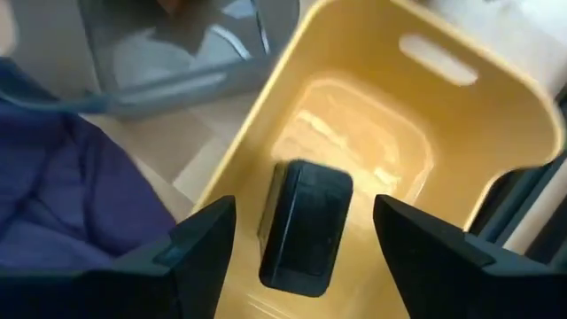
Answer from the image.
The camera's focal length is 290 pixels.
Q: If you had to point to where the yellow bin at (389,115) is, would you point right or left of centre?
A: right
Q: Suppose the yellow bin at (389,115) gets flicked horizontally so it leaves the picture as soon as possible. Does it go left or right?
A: right
